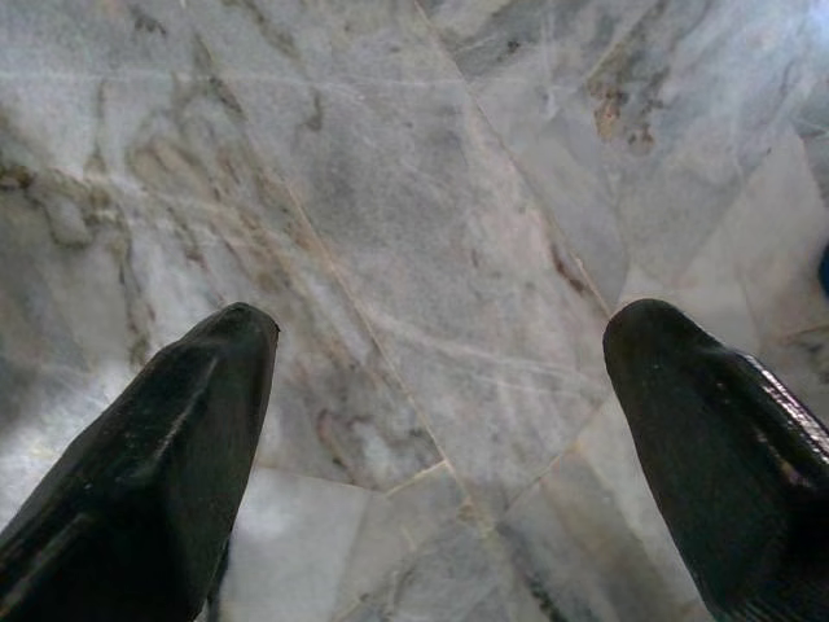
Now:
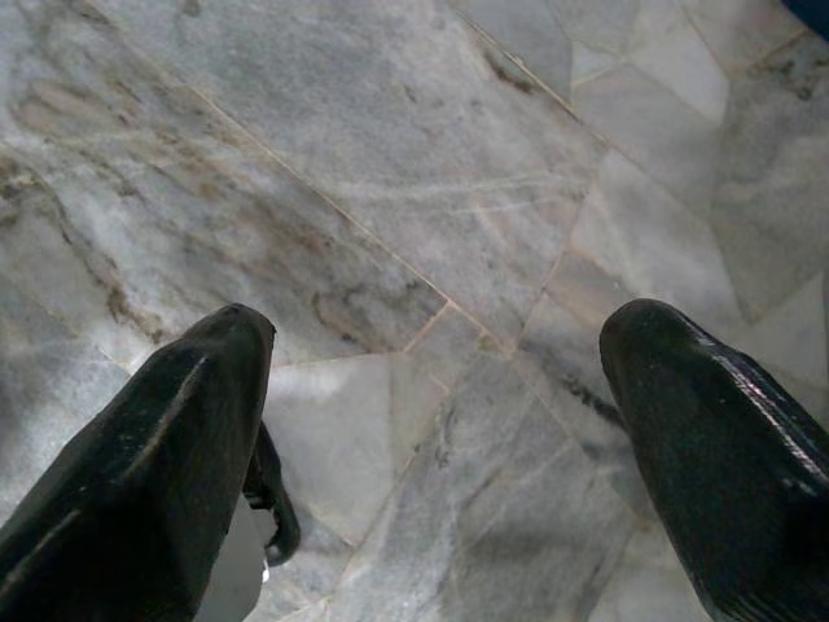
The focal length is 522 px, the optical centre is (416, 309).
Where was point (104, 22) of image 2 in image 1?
[236, 110]
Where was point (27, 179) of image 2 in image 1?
[112, 215]
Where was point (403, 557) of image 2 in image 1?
out of view
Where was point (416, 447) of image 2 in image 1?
[363, 596]
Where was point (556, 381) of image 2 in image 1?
[521, 576]
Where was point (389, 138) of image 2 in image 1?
[442, 289]
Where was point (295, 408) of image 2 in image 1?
[263, 514]
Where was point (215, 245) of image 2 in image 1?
hidden
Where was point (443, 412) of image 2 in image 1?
[402, 569]
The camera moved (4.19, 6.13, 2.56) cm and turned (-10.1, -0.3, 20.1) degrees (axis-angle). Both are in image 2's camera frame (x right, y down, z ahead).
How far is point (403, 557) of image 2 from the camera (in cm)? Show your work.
In image 1: out of view, so can't triangulate
Depth: about 63.5 cm
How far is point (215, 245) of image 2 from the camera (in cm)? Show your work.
In image 1: hidden, so can't triangulate
Depth: about 62.6 cm
